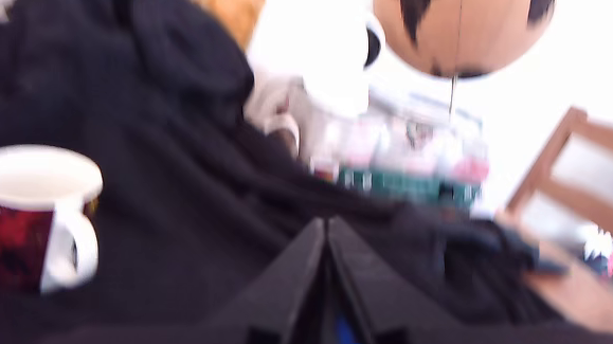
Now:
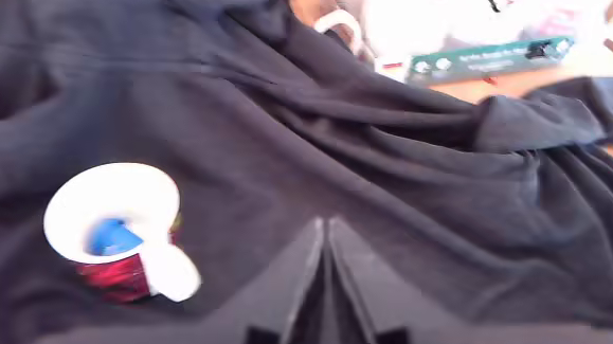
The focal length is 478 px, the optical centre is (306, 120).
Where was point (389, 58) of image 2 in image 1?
[321, 166]
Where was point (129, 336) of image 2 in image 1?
on the gripper
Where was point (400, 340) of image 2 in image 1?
on the gripper
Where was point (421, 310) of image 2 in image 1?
on the gripper
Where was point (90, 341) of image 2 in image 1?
on the gripper
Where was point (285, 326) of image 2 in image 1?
on the gripper
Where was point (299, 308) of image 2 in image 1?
on the gripper
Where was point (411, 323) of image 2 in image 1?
on the gripper
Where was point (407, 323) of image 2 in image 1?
on the gripper
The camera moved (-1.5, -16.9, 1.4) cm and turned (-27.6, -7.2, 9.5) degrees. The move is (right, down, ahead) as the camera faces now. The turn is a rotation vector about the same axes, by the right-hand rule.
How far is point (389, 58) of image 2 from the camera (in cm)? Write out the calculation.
Match in image 1: (321, 166)
Lens distortion: small
With the camera's turn undone = (321, 166) rotated by (27.6, 7.2, -9.5) degrees = (374, -83)
Parallax in y = -83 − 58 = -141 px
Pixels from centre = -83 − 120 = -203 px
Depth = (focal length × move down − pixels from centre × move ahead) / parallax = (478 × (-16.9) − (-203) × 1.4) / (-141) = (-8078.2 − (-284.2)) / (-141) = -7794 / (-141) = 55.3 cm
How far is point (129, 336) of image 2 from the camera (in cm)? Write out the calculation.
Match in image 1: it moves with the camera, so can't triangulate
Depth by eye ≈ 5.7 cm
